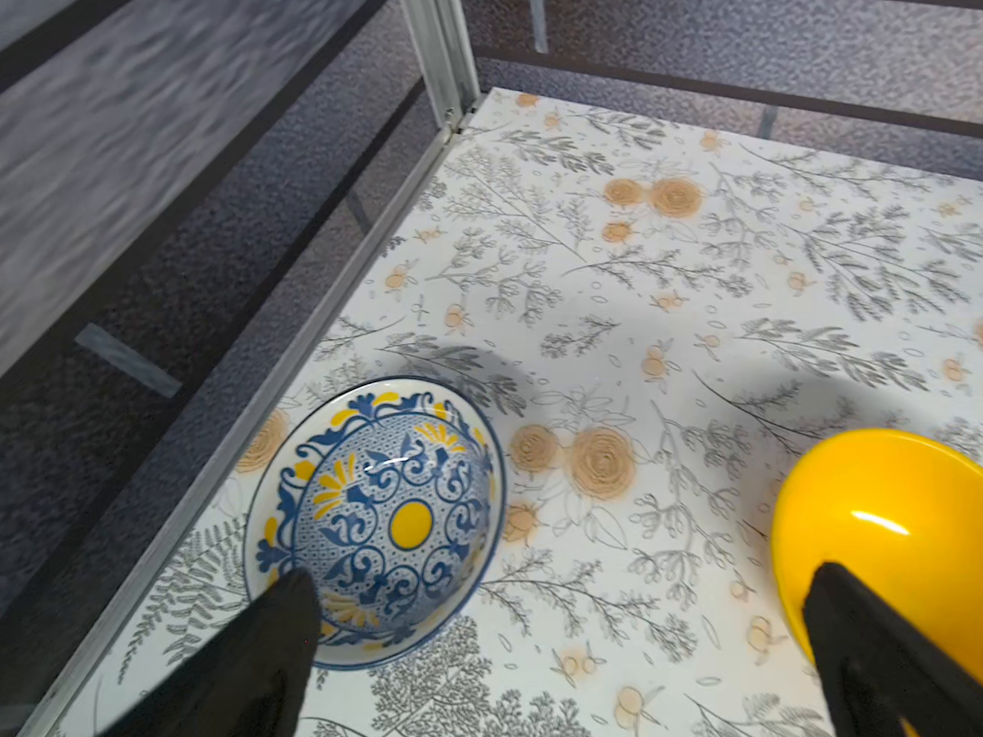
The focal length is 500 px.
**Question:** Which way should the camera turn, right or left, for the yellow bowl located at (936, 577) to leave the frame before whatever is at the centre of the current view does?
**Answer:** left

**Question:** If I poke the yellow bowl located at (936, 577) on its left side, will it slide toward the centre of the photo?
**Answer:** no

